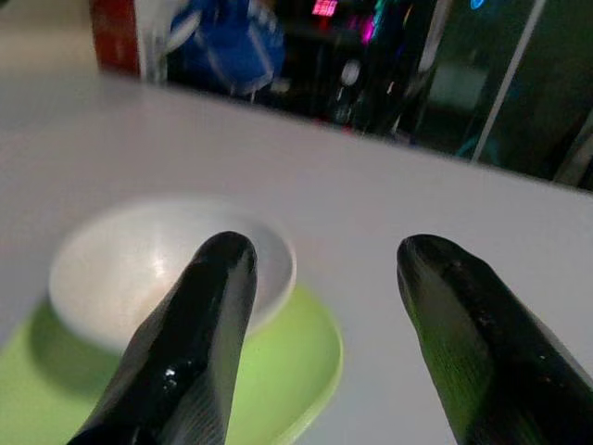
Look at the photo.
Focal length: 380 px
The estimated depth of the point at (x=127, y=273) from the camera is 24.1 cm.
Relative to the camera, the point at (x=284, y=94) sits at a depth of 93.4 cm.
Looking through the camera, the point at (x=265, y=18) is about 90.1 cm away.
The distance from the camera to the point at (x=87, y=18) is 90.4 cm.
The z-distance from the camera to the point at (x=345, y=365) is 21.3 cm.
Measured from the camera, the point at (x=561, y=350) is 6.1 cm away.
